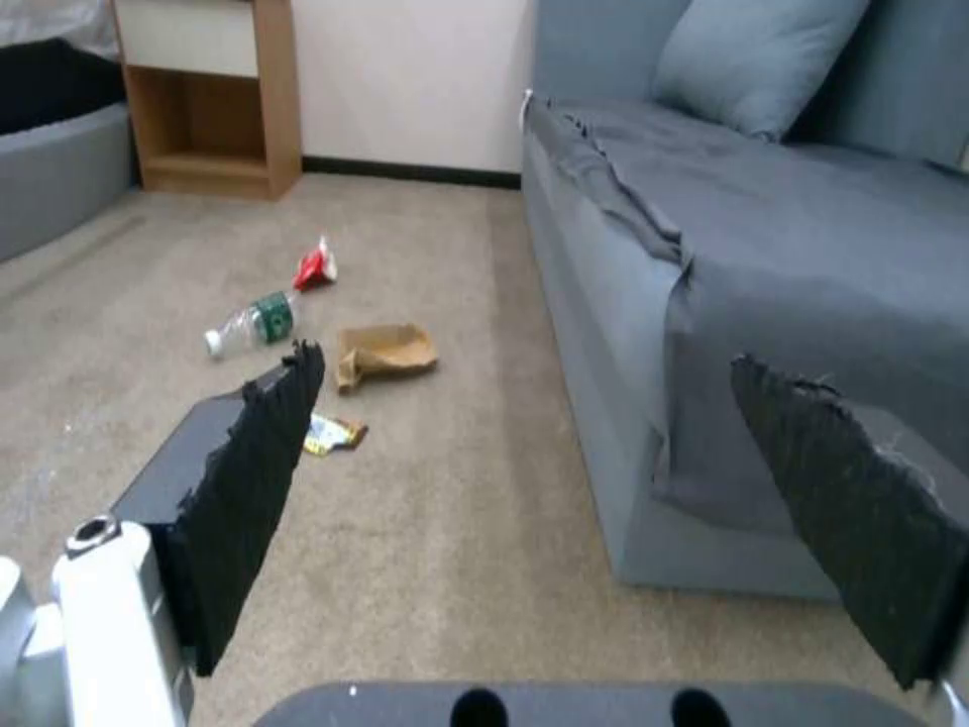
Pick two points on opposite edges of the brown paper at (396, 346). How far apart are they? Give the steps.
Physical size ≈ 17.0 cm
Opposite edges: (338, 362), (429, 338)
Size in pixels = √((429 - 338)² + (362 - 338)²) = 94 px
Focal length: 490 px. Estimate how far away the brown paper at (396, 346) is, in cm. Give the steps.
Distance = focal length · physical size / size in pixels = 490 · 17.0 / 94 = 88.6 cm
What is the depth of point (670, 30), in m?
1.531
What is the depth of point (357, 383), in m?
0.845
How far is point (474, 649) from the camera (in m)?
0.520
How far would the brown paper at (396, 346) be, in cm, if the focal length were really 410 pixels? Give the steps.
Distance = focal length · physical size / size in pixels = 410 · 17.0 / 94 = 74.1 cm
